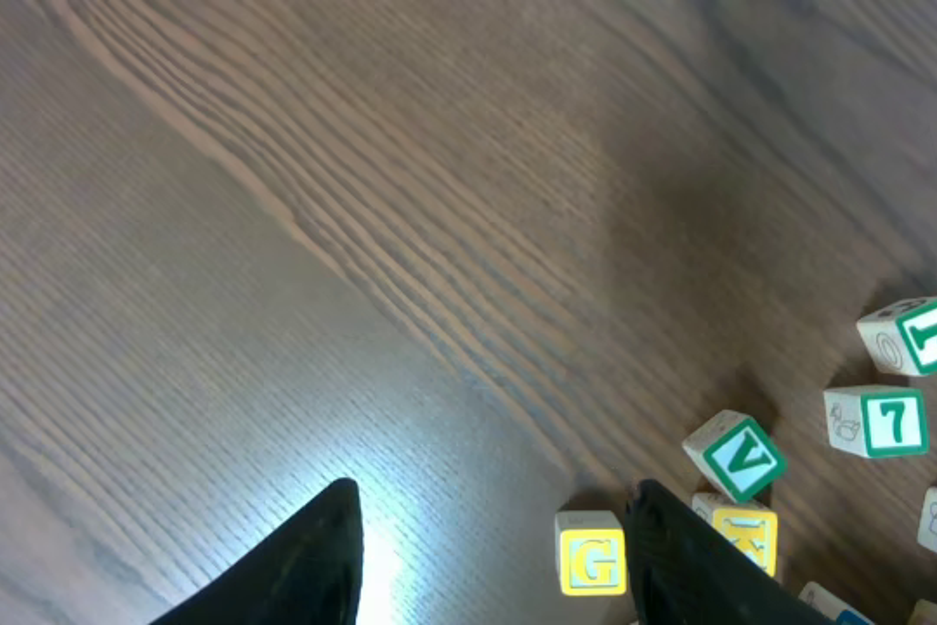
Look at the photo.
left or right for the yellow cube at pixel (592, 565)
=> Right.
How far in the gripper's pointing direction does the yellow cube at pixel (592, 565) lie beyond the fingertips, in centimetres?
=> 11.1 cm.
camera view, up or down, to get the fingers pointed at the yellow cube at pixel (592, 565)
=> Down.
